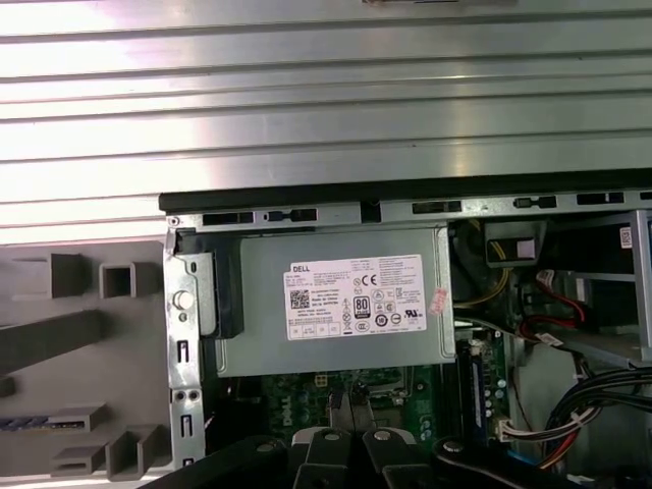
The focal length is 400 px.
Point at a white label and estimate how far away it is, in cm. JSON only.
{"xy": [361, 295], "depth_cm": 22.4}
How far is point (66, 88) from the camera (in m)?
0.38
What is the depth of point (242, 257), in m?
0.22
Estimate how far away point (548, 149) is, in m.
0.39
